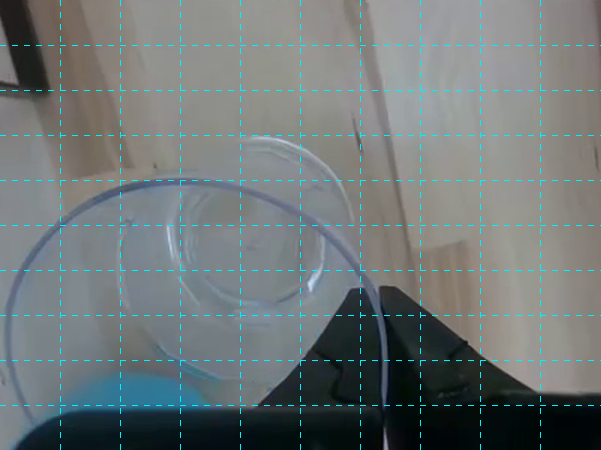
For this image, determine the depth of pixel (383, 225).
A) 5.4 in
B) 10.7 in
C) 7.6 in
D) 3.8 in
C) 7.6 in
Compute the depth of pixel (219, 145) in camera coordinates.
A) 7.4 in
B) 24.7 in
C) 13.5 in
A) 7.4 in
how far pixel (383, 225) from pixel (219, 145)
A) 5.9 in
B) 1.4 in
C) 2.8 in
C) 2.8 in
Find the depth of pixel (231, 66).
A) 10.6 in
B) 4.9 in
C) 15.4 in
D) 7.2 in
D) 7.2 in
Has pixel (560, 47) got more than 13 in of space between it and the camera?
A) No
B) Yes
A) No
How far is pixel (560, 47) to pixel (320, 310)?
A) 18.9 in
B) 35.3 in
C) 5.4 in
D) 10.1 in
C) 5.4 in
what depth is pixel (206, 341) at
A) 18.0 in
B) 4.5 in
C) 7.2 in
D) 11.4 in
C) 7.2 in
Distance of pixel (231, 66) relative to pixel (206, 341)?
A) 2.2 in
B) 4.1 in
B) 4.1 in
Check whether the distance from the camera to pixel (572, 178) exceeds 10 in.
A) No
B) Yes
A) No
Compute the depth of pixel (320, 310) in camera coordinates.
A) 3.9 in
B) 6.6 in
B) 6.6 in
